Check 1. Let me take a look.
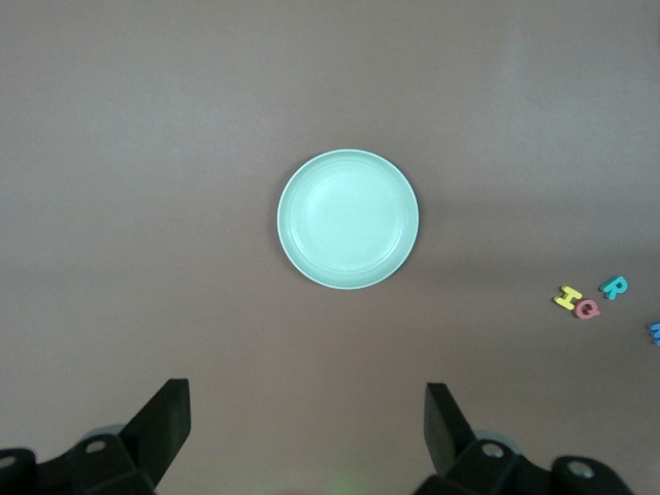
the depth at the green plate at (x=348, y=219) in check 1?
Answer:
23.1in
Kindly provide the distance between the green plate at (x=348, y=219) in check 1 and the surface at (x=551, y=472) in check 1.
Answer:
19.6in
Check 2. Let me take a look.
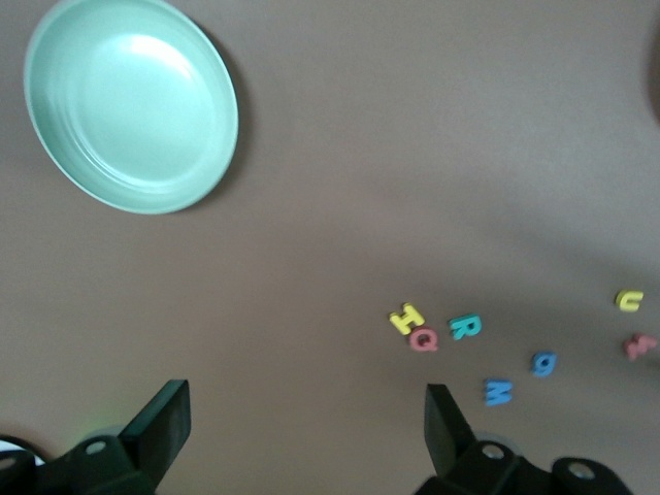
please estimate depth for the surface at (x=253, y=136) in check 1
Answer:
22.1in
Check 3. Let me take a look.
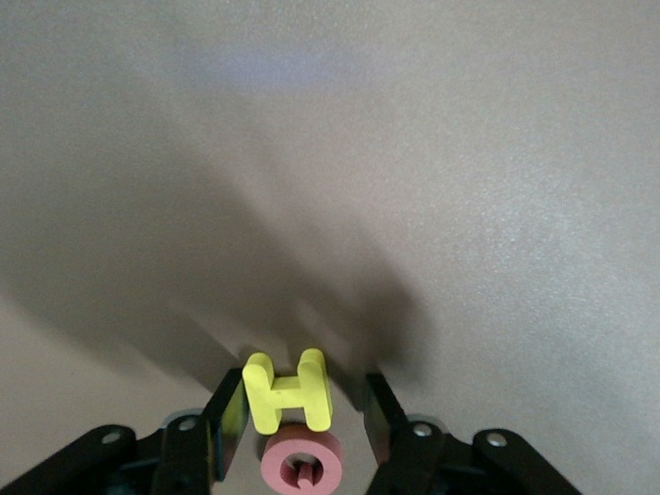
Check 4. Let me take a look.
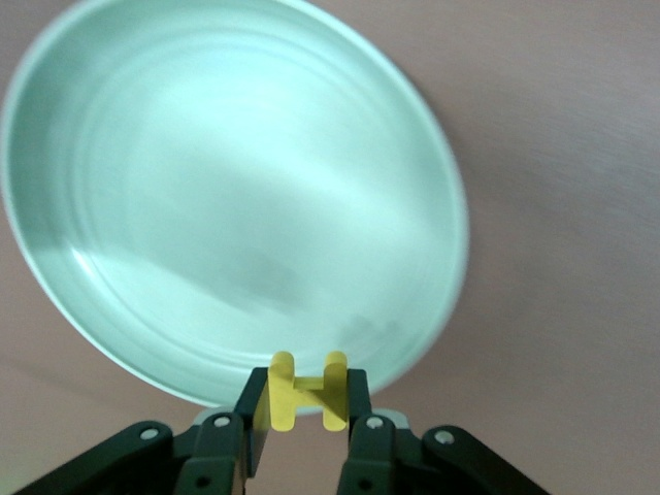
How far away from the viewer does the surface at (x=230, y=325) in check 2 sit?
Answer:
19.4in
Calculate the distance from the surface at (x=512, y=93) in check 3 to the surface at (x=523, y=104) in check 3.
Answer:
0.2in
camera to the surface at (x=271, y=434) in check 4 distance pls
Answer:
10.4in
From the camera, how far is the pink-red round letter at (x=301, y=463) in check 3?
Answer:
6.5in
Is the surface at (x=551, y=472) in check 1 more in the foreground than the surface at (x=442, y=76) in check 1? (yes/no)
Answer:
yes
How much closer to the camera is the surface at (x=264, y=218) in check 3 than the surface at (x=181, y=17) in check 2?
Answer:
8.6in
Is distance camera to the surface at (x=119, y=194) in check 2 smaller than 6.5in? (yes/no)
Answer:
no
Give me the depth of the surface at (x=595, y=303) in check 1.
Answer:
24.5in
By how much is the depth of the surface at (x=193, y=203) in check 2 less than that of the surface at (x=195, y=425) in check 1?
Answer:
8.8in
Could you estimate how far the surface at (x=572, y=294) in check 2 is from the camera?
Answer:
18.8in
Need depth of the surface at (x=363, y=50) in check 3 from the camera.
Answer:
4.5in
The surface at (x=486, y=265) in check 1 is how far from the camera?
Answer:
23.9in
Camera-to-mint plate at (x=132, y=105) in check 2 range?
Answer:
15.5in
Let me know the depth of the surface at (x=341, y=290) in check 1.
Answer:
24.1in
